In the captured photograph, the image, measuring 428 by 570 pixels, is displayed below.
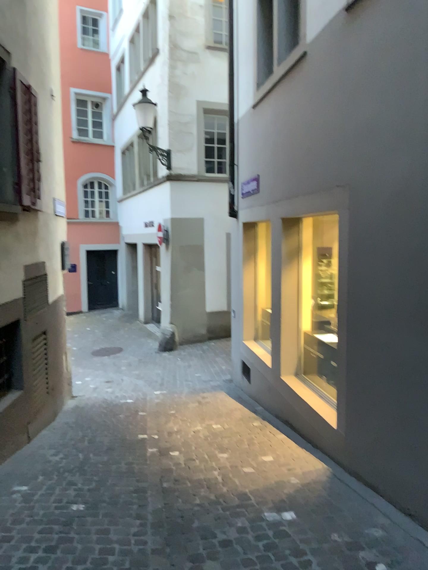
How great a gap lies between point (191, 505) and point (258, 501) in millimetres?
443

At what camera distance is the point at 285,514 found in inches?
115

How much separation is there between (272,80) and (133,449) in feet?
12.7

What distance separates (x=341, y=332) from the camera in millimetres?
3537

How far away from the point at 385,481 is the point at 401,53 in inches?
103

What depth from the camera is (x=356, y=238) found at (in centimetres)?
334

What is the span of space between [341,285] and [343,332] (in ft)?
1.14

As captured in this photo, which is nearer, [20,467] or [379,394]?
[379,394]

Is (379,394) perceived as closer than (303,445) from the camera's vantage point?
Yes

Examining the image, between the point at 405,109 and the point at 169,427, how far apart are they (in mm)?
3636

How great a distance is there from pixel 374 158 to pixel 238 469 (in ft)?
8.31

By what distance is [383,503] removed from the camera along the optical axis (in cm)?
302

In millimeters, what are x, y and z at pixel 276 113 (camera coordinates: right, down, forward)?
(653, -1705, 4891)

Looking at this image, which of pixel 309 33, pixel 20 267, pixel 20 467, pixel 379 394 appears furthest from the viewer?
pixel 20 267

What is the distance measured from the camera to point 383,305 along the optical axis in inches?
119

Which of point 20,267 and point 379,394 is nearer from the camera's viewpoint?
point 379,394

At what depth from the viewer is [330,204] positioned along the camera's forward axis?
391 cm

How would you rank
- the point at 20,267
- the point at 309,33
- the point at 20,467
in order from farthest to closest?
1. the point at 20,267
2. the point at 309,33
3. the point at 20,467

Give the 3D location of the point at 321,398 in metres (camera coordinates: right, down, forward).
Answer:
(0.99, 1.10, 4.35)

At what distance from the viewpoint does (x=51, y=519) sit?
114 inches

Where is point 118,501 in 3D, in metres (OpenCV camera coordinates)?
(-0.64, 1.50, 3.21)

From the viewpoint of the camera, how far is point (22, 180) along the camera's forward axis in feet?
14.5

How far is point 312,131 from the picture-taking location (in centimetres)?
408
